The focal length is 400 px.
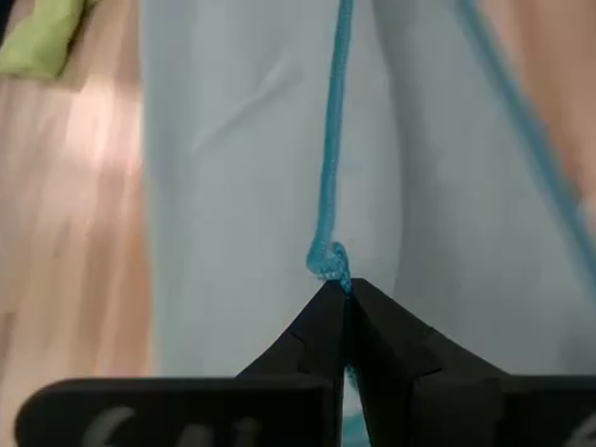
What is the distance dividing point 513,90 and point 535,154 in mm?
29

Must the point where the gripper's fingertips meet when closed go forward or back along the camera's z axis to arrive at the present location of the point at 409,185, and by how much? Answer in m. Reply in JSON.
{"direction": "forward", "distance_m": 0.060}

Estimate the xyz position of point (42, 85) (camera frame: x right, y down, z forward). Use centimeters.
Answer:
(-28.3, -15.4, 44.9)

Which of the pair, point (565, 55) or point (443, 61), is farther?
point (443, 61)

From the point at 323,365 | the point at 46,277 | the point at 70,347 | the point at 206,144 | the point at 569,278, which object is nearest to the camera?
the point at 323,365

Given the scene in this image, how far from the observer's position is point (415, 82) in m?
0.18

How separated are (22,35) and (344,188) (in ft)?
1.52

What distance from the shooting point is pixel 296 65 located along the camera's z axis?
227mm

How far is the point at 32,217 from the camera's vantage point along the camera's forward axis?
0.37 metres

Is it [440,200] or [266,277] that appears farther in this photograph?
[266,277]

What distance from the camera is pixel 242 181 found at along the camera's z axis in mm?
226

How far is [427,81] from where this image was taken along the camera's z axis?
0.580ft

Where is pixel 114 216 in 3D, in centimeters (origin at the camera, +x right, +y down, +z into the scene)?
(-13.2, -0.5, 29.1)

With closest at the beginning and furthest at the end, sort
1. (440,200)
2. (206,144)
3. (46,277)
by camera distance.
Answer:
(440,200) < (206,144) < (46,277)

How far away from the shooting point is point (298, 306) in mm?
183

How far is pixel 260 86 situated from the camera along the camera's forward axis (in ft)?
0.78

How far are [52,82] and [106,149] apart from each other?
0.18 meters

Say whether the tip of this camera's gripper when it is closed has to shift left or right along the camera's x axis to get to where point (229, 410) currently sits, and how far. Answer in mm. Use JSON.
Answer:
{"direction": "left", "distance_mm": 19}

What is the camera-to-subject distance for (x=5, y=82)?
0.53 meters

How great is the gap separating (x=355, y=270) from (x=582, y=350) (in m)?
0.08

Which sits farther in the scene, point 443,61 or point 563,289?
point 443,61

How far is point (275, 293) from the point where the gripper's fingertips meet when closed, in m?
0.09

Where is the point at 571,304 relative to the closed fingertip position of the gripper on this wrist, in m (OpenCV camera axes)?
(0.075, 0.006, 0.016)

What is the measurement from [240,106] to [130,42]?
17.7 centimetres

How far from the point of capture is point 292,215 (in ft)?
0.65

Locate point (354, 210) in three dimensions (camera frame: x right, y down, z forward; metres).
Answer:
(0.025, -0.006, 0.180)
